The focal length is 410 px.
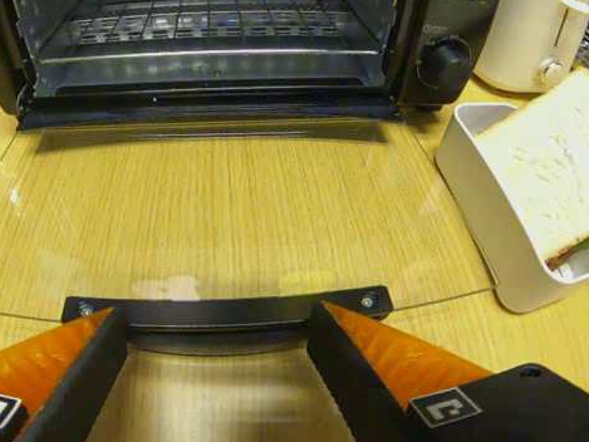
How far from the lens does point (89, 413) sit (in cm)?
10.0

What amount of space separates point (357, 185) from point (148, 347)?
0.157 metres

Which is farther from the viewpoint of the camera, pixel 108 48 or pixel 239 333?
pixel 108 48

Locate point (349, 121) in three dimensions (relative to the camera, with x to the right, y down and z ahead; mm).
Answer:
(41, -79, 277)

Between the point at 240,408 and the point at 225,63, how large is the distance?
0.777 feet

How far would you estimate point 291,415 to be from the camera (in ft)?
0.529

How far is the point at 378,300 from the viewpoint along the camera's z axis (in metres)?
0.174

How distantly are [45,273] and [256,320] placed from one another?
11.6cm

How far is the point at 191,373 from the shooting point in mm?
167

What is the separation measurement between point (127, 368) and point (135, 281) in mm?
51

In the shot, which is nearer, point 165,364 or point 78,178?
point 165,364

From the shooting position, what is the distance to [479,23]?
20.3cm

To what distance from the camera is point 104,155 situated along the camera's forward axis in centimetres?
23.5

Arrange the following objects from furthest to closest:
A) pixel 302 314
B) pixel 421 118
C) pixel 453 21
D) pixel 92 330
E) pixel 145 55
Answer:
pixel 421 118, pixel 145 55, pixel 453 21, pixel 302 314, pixel 92 330

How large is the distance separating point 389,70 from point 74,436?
0.265m

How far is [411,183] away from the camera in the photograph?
0.816 feet

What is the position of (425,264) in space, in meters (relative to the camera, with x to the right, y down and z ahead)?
(0.073, 0.029, 0.216)

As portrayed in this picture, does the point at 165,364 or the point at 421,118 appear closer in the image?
the point at 165,364

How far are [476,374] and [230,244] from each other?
14.4 centimetres

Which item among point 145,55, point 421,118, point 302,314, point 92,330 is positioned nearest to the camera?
point 92,330

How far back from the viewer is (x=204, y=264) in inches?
7.89

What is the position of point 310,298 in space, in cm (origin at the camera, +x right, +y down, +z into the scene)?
(0.8, 3.8, 17.2)

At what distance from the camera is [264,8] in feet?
1.004
